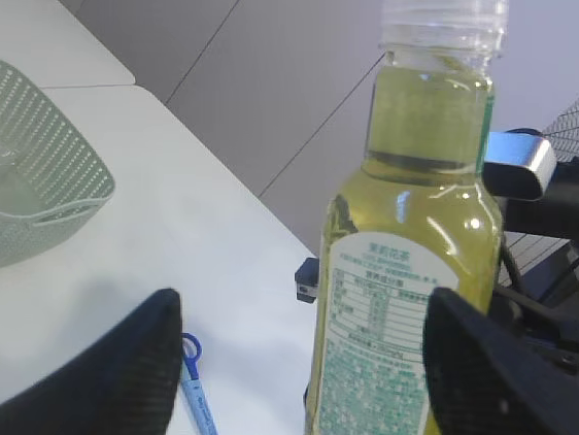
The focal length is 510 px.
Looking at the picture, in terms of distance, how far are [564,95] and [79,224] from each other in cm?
98.4

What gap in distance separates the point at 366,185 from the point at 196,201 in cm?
59.0

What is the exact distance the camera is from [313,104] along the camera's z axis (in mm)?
1233

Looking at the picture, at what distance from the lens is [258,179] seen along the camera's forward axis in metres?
1.359

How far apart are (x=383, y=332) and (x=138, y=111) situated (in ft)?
2.396

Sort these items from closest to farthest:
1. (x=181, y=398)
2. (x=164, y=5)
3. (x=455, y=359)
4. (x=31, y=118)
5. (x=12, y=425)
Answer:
(x=12, y=425) → (x=455, y=359) → (x=181, y=398) → (x=31, y=118) → (x=164, y=5)

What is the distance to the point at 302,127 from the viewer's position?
1.265 m

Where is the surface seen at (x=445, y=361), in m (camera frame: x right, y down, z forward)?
(0.032, 0.030, 0.107)

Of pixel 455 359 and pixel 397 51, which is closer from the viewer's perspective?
pixel 455 359

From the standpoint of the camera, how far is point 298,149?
1.288 meters

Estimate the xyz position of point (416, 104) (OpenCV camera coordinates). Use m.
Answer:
(0.043, -0.038, 0.170)

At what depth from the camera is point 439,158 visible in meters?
0.173

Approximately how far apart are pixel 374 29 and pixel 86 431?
115.5 cm

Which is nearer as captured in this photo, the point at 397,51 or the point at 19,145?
the point at 397,51

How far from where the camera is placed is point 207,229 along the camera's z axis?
716 mm

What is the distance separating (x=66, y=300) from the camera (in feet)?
1.600

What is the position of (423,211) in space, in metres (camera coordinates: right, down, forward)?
(0.045, -0.002, 0.170)

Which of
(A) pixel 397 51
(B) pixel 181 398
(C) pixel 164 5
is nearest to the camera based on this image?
(A) pixel 397 51

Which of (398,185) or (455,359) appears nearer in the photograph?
(455,359)

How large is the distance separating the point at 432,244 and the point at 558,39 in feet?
3.422

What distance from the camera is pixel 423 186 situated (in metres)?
0.175

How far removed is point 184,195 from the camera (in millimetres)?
740

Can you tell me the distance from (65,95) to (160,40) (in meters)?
0.663
